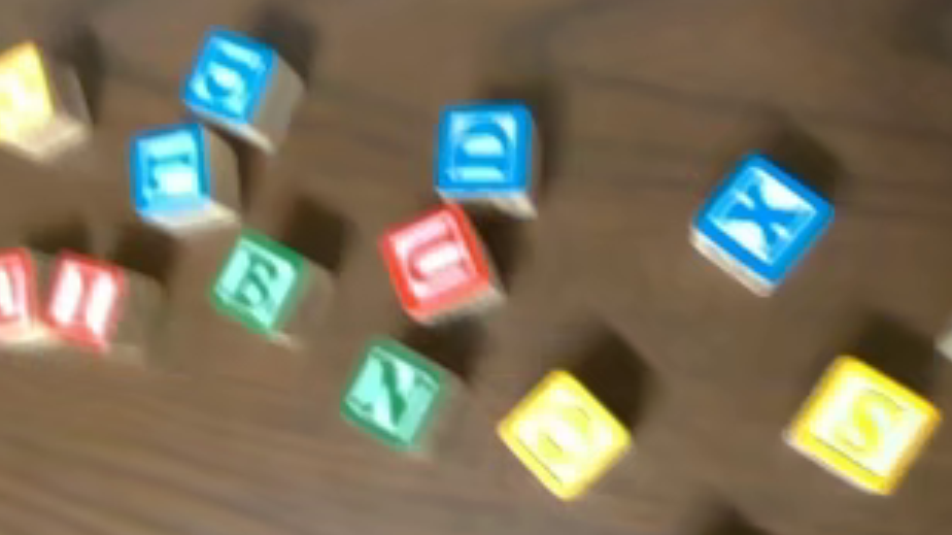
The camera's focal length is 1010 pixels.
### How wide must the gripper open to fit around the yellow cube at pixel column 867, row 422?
3.2 centimetres

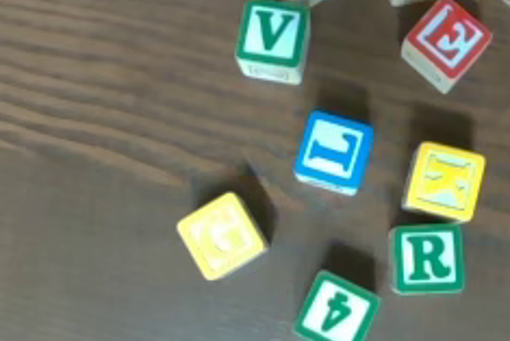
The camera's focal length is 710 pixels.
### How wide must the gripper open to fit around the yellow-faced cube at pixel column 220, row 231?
3.1 centimetres

